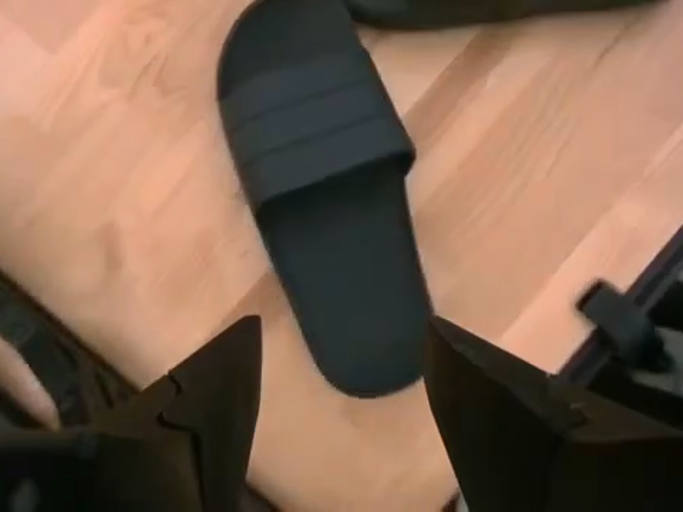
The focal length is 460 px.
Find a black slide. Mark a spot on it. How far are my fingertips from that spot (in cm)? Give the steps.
Where the fingertips would meet: pixel (347, 340), depth ≈ 11.0 cm
Black slide: pixel (322, 148), depth ≈ 22.7 cm
Ahead = object depth − fingertip depth = 22.7 − 11.0 = 11.7 cm
Right of the fingertips ≈ -0.2 cm
Down from the fingertips ≈ -7.4 cm
Distance = √(ahead² + right² + down²) = √(11.7² + (-0.2)² + (-7.4)²) = 13.8 cm
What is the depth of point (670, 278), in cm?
30.3
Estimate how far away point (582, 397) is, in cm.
6.8
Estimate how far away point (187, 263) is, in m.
0.286
